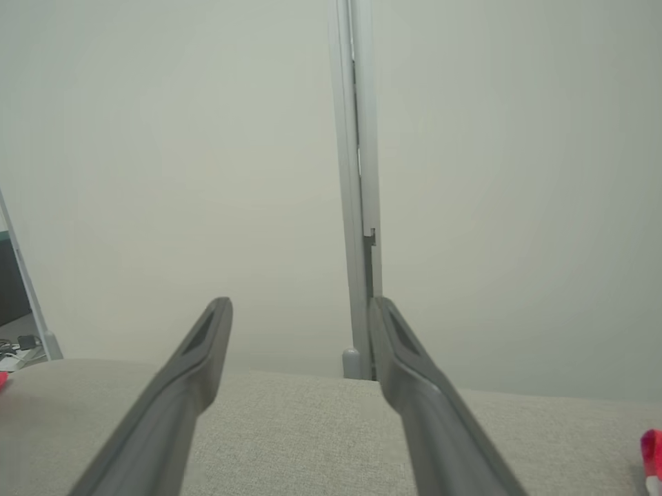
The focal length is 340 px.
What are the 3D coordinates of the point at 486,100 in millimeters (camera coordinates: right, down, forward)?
(244, -232, 580)

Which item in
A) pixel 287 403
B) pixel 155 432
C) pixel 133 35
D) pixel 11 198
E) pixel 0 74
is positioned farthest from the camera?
pixel 11 198

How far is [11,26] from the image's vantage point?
0.732 m

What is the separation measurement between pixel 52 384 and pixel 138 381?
145mm

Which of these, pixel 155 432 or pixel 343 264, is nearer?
pixel 155 432

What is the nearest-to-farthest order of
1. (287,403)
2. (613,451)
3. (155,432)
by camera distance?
(155,432)
(613,451)
(287,403)

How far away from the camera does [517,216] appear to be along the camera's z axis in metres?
0.601

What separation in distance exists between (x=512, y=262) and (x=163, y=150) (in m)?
0.727

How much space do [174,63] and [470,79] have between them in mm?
555

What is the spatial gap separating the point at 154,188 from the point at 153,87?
210 millimetres

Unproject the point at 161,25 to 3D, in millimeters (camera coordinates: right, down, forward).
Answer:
(-338, -443, 669)

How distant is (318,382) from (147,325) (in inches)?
24.66

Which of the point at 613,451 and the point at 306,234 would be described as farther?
the point at 306,234

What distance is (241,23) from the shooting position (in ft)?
2.100

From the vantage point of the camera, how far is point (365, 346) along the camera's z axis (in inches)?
28.06

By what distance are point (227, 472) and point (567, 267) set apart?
0.602 metres

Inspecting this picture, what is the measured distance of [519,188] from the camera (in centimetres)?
59.2

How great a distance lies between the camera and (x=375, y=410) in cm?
35.3

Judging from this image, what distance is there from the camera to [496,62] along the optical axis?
567mm

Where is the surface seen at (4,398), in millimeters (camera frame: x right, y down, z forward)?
(-456, 209, 403)

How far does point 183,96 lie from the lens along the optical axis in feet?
2.266

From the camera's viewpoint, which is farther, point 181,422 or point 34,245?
point 34,245

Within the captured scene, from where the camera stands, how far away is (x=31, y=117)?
0.773 metres
